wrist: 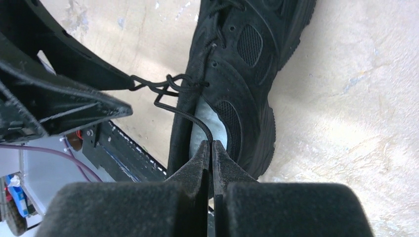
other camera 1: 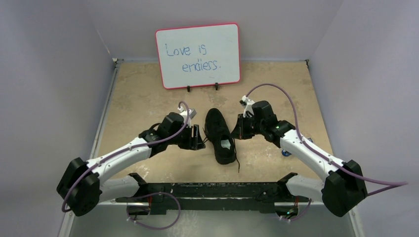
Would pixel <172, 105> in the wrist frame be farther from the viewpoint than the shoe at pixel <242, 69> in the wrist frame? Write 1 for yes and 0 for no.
1
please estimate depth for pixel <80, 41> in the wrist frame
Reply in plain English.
That's 41 cm.
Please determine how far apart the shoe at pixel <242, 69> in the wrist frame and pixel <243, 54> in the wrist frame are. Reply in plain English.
Around 1 cm, point to point.
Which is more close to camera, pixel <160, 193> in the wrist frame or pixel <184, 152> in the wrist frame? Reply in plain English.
Pixel <160, 193> in the wrist frame, it seems.
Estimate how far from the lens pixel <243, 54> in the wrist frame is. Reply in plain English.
Depth: 16 cm.
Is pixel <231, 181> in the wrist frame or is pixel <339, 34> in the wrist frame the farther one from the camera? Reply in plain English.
Pixel <339, 34> in the wrist frame is the more distant one.
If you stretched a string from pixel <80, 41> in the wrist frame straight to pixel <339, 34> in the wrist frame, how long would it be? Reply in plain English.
My estimate is 44 cm.
